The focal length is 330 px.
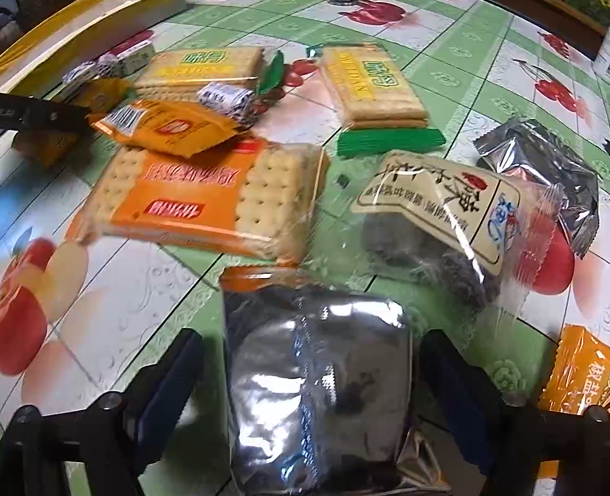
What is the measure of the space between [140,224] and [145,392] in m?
0.08

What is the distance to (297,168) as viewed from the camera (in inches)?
5.59

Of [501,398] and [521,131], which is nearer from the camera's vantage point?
[501,398]

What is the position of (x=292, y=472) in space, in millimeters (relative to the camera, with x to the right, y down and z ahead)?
(-4, 59, 72)

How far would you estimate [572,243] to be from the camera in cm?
14.0

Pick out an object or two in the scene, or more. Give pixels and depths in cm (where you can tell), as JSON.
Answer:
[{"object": "silver foil packet", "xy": [318, 395], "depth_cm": 8.2}, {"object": "orange packet", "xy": [166, 132], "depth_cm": 13.5}, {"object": "clear-wrapped dark snack", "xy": [436, 218]}]

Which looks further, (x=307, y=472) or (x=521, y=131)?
(x=521, y=131)

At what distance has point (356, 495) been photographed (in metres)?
0.07

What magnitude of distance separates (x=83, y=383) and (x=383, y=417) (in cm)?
12.3

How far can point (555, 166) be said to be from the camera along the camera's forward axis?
0.464 ft

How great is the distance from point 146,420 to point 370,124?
0.16m

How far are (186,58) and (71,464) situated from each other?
0.821 ft

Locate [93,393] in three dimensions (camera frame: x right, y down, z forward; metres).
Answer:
(-0.091, 0.062, 0.110)

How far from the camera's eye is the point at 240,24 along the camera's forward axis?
0.27 m

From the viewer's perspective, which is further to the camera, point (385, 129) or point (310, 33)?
point (310, 33)

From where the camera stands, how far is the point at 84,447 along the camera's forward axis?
2.01 inches

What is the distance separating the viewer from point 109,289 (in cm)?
13.5

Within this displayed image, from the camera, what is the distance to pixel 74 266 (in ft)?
0.46
